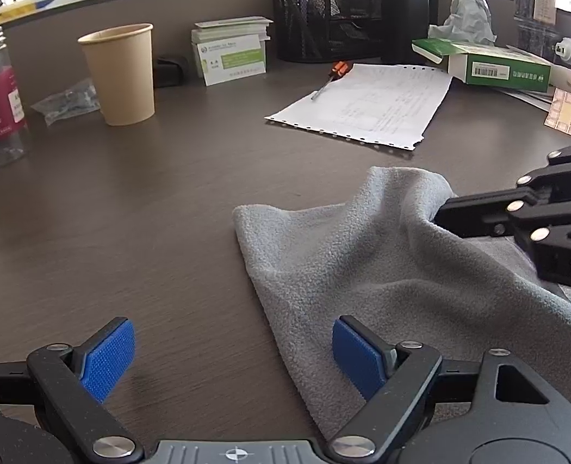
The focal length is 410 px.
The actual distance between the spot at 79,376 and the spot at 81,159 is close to 271 mm.
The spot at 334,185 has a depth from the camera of 268 mm.
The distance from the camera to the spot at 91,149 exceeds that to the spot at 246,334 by 158 mm.
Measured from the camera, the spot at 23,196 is 268 mm away.
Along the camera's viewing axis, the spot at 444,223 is 186 mm out.
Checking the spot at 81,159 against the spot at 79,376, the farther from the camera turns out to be the spot at 81,159.
